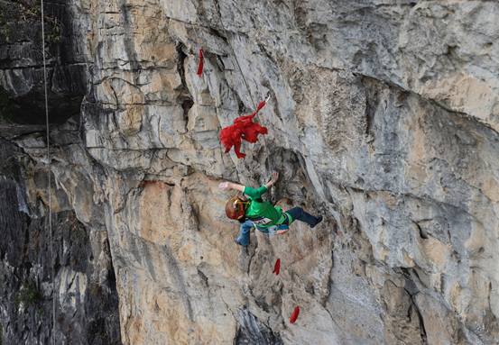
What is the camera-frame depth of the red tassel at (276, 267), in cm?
601.2
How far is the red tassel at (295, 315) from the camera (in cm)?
644.3
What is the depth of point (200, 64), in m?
5.344
